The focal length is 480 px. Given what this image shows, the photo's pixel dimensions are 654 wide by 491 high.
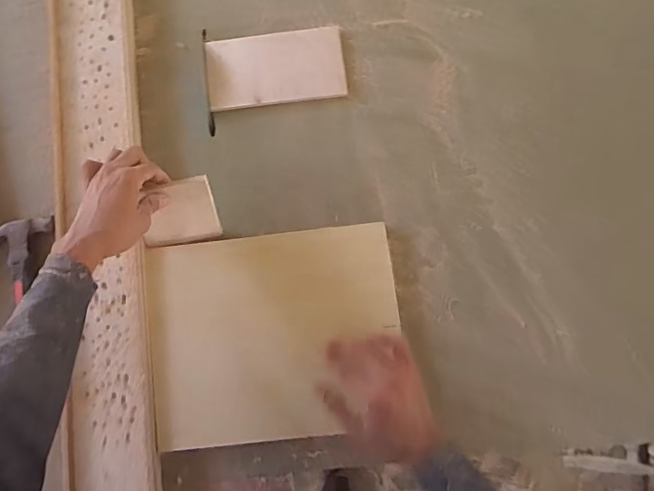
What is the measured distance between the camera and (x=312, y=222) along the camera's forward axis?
0.65m

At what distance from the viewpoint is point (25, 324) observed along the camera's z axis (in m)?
0.41

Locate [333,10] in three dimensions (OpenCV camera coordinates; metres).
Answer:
(0.008, -0.334, 0.664)

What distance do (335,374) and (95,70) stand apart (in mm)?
503

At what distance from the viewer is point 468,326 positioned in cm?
65.5

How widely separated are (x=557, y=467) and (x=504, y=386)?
0.92 metres

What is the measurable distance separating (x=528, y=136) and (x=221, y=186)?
412mm

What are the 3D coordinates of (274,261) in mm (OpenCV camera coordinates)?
(-70, 18, 621)

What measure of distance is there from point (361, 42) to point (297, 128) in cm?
15.4

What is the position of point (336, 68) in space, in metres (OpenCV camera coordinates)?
(0.011, -0.241, 0.646)

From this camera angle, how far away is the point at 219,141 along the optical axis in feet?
2.09

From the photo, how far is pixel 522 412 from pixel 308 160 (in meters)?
0.41

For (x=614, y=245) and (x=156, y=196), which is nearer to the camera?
(x=156, y=196)

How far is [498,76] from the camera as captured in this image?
2.216 ft

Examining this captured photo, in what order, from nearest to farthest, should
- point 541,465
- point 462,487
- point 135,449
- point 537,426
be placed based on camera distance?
1. point 462,487
2. point 135,449
3. point 537,426
4. point 541,465

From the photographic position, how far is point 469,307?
657mm

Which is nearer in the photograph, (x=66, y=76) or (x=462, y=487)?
(x=462, y=487)

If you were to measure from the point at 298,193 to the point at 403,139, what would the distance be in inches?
6.27

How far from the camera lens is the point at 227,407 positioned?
0.61 meters

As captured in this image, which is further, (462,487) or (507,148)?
(507,148)

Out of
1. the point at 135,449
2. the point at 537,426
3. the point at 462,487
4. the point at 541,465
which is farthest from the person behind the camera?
the point at 541,465

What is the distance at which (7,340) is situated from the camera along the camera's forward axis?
404mm

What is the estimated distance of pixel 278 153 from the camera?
0.65 metres
